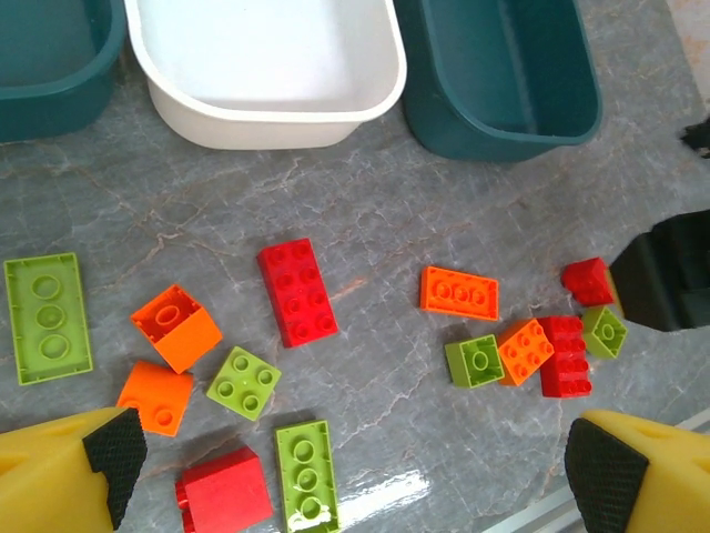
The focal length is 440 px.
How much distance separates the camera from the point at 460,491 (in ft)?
1.002

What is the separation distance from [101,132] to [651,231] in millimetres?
338

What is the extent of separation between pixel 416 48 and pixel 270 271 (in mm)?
190

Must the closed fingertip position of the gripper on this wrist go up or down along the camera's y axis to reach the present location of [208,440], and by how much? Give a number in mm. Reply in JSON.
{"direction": "down", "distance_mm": 65}

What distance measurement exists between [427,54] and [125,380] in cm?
27.9

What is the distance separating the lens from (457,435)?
313 millimetres

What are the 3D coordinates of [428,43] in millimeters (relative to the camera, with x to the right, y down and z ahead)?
(54, -152, 295)

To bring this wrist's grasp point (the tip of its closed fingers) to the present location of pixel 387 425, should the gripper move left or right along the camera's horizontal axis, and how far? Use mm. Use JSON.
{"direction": "right", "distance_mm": 25}

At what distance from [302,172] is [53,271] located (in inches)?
6.40

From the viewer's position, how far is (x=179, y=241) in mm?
267

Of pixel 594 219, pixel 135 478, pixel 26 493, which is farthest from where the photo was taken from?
pixel 594 219

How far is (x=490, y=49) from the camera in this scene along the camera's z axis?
0.410 meters

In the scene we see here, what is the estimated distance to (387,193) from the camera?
13.14 inches

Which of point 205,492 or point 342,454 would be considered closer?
point 205,492

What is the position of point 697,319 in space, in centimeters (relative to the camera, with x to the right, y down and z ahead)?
(19.5, 2.9, 24.3)

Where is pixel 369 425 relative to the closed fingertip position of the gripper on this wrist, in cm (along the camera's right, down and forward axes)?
(1.2, 7.0, 19.6)

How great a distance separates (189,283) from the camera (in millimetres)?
264

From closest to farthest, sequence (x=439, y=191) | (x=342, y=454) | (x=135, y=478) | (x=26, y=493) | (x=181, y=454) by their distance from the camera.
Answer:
(x=26, y=493)
(x=135, y=478)
(x=181, y=454)
(x=342, y=454)
(x=439, y=191)

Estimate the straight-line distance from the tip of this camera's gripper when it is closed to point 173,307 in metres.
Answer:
0.177

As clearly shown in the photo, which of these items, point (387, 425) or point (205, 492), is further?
point (387, 425)

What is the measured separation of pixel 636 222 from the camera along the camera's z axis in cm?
44.5

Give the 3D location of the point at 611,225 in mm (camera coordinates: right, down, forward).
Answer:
(260, -41, 429)

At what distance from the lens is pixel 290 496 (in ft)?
0.827

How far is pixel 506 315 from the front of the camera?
354mm

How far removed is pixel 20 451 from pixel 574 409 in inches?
15.27

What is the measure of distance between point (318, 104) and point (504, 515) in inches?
13.00

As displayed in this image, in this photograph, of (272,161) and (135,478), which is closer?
(135,478)
